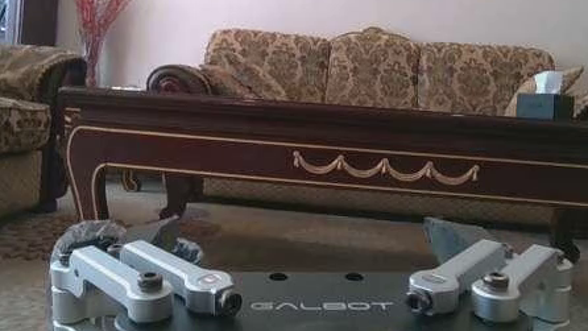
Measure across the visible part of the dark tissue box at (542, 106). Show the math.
True span ≈ 15.8 cm
Edge pixels: (517, 106), (572, 106)
Span in pixels = 572 − 517 = 55 px
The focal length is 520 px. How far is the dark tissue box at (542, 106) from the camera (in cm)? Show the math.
Depth = focal length × true span ÷ span in pixels = 520 × 15.8 ÷ 55 = 149.4 cm
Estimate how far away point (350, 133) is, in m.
1.274
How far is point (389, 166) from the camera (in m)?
1.270
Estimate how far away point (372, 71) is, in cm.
300.8
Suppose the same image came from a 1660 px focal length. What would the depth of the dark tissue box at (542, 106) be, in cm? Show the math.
Depth = focal length × true span ÷ span in pixels = 1660 × 15.8 ÷ 55 = 476.9 cm
